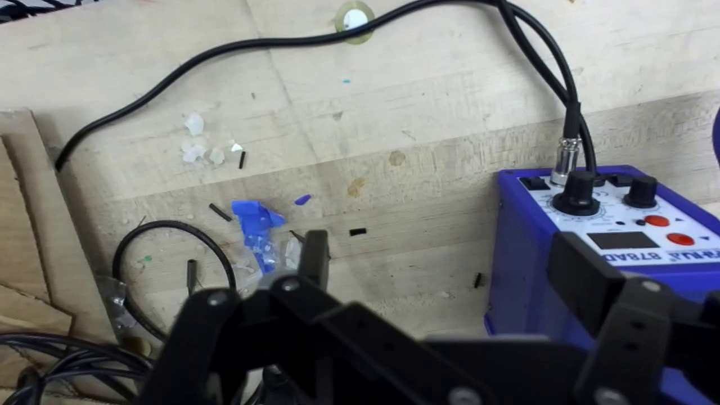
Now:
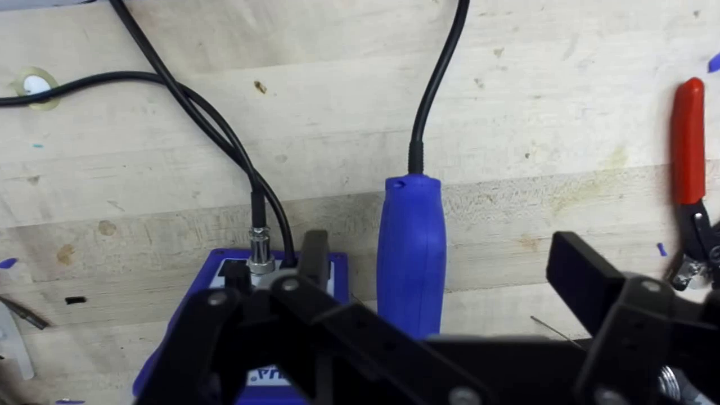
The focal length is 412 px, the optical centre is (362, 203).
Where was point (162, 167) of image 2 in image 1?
[458, 92]
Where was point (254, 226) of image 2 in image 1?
[566, 138]
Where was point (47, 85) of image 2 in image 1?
[365, 18]
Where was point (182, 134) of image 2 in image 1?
[483, 55]
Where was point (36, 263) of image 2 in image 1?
[328, 198]
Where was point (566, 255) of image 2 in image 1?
on the gripper
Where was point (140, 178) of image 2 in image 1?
[436, 104]
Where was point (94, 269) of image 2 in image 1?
[379, 200]
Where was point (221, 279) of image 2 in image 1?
[536, 192]
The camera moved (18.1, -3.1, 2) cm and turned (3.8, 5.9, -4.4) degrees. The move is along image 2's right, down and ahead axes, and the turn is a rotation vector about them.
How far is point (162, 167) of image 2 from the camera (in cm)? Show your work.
Match in image 1: (458, 92)
Lens distortion: small
Corrected for the turn = (458, 92) rotated by (-3.8, -5.9, 4.4) degrees = (420, 128)
Shift in x = 420 - 162 = 258 px
Pixels from centre = 420 - 362 = 58 px
Depth = (focal length * move right - pixels from centre * move ahead) / shift = (412 * 18.1 - 58 * 2) / 258 = (7457.2 - 116) / 258 = 7341.2 / 258 = 28.5 cm
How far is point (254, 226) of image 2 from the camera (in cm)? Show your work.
Match in image 1: (566, 138)
Lens distortion: small
Corrected for the turn = (566, 138) rotated by (-3.8, -5.9, 4.4) degrees = (517, 181)
Shift in x = 517 - 254 = 263 px
Pixels from centre = 517 - 362 = 155 px
Depth = (focal length * move right - pixels from centre * move ahead) / shift = (412 * 18.1 - 155 * 2) / 263 = (7457.2 - 310) / 263 = 7147.2 / 263 = 27.2 cm
